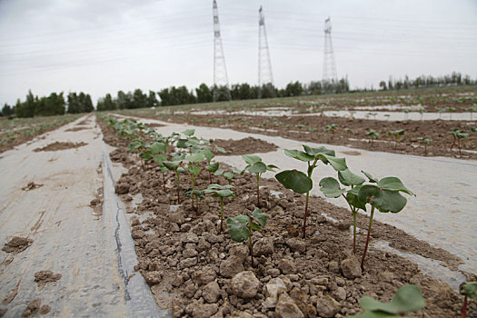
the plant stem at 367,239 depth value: 47.5 centimeters
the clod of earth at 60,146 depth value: 164.6 centimeters
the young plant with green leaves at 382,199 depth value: 42.9 centimeters
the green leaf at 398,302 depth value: 34.0 centimeters
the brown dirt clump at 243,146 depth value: 134.0 centimeters
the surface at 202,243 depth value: 55.8 centimeters
